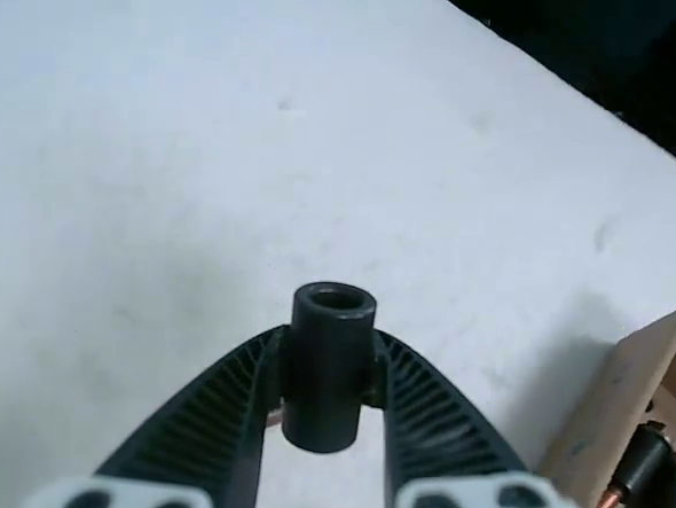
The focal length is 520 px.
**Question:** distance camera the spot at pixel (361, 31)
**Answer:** 39.0 cm.

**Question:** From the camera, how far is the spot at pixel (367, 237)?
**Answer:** 29.2 cm.

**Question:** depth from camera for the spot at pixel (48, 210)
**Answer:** 25.9 cm.

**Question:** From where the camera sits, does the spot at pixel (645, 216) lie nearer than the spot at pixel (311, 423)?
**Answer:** No.

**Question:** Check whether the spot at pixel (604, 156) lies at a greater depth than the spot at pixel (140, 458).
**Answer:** Yes.

